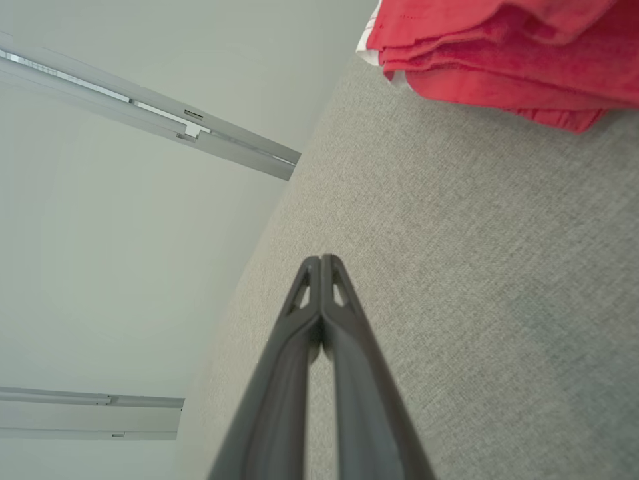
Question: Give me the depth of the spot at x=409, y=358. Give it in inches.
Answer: Approx. 6.8 in

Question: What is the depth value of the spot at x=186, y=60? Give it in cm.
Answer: Approx. 52.9 cm

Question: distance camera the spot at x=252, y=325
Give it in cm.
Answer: Approx. 37.2 cm

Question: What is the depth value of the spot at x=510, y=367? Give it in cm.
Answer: Approx. 13.1 cm

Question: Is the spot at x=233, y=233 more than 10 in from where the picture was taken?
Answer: Yep

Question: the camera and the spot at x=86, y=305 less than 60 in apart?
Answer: Yep

